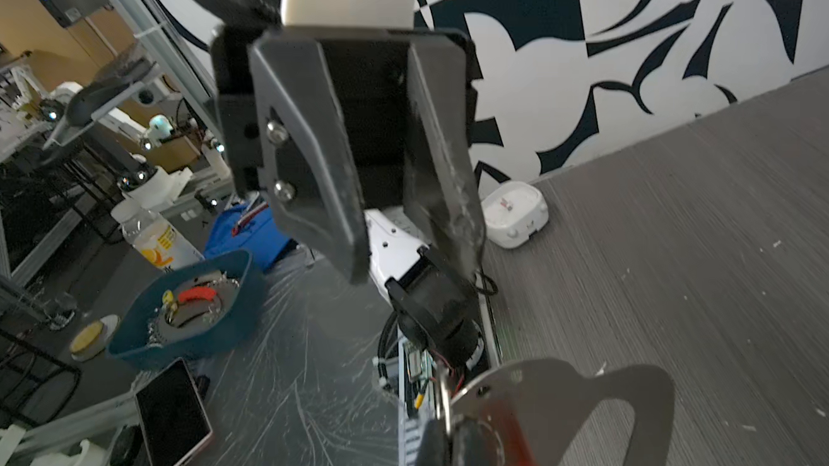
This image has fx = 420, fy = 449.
Q: Which is physically smaller: the blue bin at pixel <231, 330>, or the phone?
A) the phone B) the blue bin
A: A)
Q: Which way must the phone move to be centred horizontally in the photo, right or left?
A) right B) left
A: A)
Q: Toward which side of the image, left or right, must the blue bin at pixel <231, 330> move to be horizontally centred?
A) left B) right
A: B)
Q: To get the blue bin at pixel <231, 330> to the phone, which way does it have to go in the frame: down or up?
A) up B) down
A: B)
